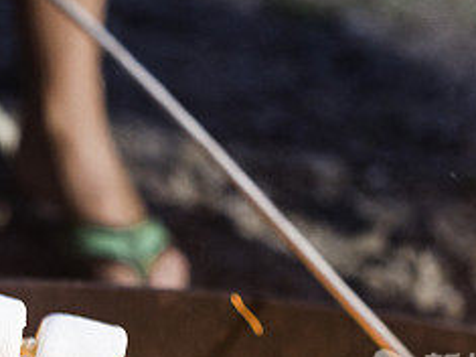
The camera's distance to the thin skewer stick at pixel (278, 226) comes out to one hundred twenty-four centimetres.
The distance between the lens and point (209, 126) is two hundred forty-seven centimetres.
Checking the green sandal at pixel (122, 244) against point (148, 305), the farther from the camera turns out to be the green sandal at pixel (122, 244).
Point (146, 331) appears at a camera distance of one hundred twenty-eight centimetres.
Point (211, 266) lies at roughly two hundred four centimetres from the camera.
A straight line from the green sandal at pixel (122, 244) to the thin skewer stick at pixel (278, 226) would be sixty-two centimetres long.
